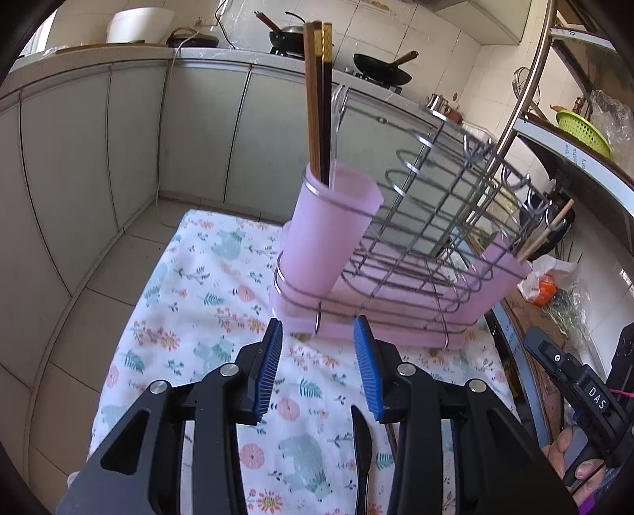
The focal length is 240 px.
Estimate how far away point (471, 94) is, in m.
1.026
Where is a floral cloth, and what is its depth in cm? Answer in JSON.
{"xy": [201, 306], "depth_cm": 23.4}
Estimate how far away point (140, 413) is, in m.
0.053
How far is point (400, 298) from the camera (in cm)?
29.0
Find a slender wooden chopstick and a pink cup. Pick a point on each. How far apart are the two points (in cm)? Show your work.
Slender wooden chopstick: pixel (311, 81), depth ≈ 13.0 cm
Pink cup: pixel (324, 235), depth ≈ 17.6 cm
Difference across the image ≈ 10.1 cm
Depth difference = 17.6 - 13.0 = 4.6 cm
Distance = √(difference across the image² + depth difference²) = √(10.1² + 4.6²) = 11.1 cm
